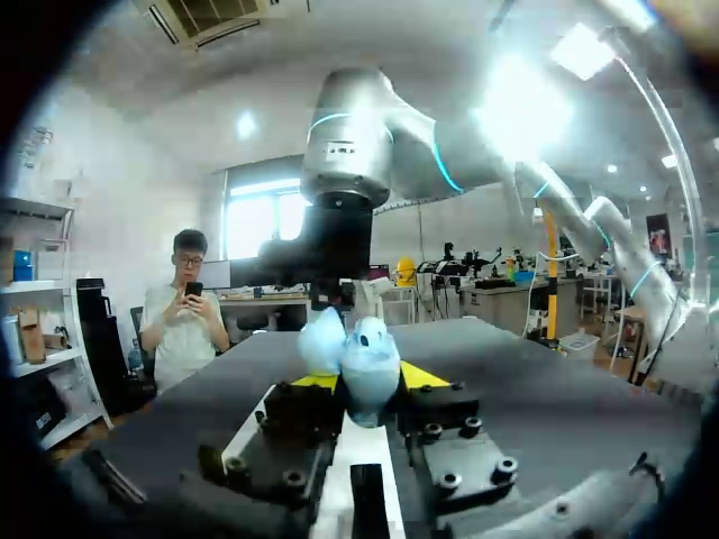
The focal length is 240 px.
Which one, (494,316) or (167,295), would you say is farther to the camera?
(494,316)

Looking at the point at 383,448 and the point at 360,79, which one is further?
the point at 360,79

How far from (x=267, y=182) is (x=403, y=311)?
2352 millimetres

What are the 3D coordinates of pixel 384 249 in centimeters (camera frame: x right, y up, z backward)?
(17.4, 29.1, -277.0)

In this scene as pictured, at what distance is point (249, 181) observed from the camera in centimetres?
272.2

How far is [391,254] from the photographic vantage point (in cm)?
277.1

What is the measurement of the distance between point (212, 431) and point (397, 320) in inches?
89.50

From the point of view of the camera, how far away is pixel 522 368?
0.970 ft

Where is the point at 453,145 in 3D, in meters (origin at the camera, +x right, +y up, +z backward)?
(0.095, 0.148, -0.230)

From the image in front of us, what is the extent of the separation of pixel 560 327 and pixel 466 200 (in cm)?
197.3

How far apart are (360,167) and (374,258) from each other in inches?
101.29

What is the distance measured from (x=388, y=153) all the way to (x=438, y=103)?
2.484 metres

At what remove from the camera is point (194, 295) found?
29.97 inches

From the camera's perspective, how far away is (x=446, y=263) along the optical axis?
5.688ft

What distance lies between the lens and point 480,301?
1484mm

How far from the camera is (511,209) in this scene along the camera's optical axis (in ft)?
9.105

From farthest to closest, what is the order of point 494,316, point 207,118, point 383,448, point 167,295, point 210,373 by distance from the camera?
point 207,118
point 494,316
point 167,295
point 210,373
point 383,448

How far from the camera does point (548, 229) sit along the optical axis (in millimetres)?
769

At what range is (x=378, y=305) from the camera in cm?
138.0

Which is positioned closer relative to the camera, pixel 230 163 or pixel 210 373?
pixel 210 373

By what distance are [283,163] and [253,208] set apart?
0.719m

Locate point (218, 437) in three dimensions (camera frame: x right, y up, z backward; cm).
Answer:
(-16.6, -17.9, -17.2)

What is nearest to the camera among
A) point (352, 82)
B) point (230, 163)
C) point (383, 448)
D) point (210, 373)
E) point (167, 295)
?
point (383, 448)
